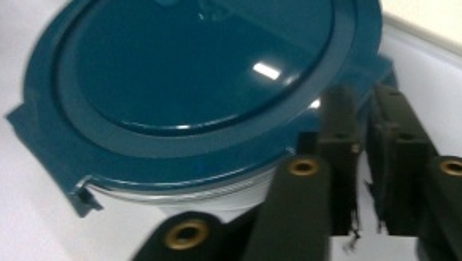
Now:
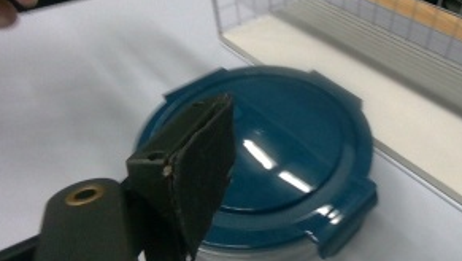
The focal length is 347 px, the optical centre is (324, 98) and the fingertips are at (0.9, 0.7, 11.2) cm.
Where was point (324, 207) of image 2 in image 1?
[316, 104]
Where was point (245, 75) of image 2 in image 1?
out of view
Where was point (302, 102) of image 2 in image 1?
out of view
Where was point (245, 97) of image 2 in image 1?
out of view
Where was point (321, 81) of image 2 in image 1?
out of view
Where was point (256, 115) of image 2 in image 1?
out of view
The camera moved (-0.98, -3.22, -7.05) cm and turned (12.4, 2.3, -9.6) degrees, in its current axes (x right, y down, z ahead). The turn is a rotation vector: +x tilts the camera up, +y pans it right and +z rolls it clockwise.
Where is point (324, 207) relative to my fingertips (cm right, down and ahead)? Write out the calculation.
Same point in image 1: (316, 104)
Lens distortion: small
Without the rotation = (316, 104) rotated by (-12.4, -2.3, 9.6) degrees = (294, 178)
Disparity in x = 294 - 324 = -30 px
Pixels from centre = 294 - 324 = -30 px
Depth = (focal length · move right - pixels from centre · move ahead) / disparity = (347 · (-0.98) - (-30) · (-7.05)) / (-30) = (-340.06 - 211.5) / (-30) = -551.56 / (-30) = 18.4 cm
Right of the camera = (x - centre x) · depth / focal length = (324 - 324) · 18.4 / 347 = 0.0 cm
Down from the camera = (y - centre y) · depth / focal length = (207 - 98) · 18.4 / 347 = 5.8 cm
From the fingertips = (right, down, depth) - fingertips = (0.0, 5.8, 18.4) - (0.9, 0.7, 11.2) = (-0.9, 5.1, 7.2) cm
Between the fingers? no
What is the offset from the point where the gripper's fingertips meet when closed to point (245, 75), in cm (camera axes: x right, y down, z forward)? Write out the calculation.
Same point in image 1: out of view, so can't triangulate
Depth by eye ≈ 25.9 cm
Right of the camera = (x - centre x) · depth / focal length = (245 - 324) · 25.9 / 347 = -5.9 cm
Down from the camera = (y - centre y) · depth / focal length = (75 - 98) · 25.9 / 347 = -1.7 cm
From the fingertips = (right, down, depth) - fingertips = (-5.9, -1.7, 25.9) - (0.9, 0.7, 11.2) = (-6.8, -2.4, 14.7) cm
Between the fingers? no
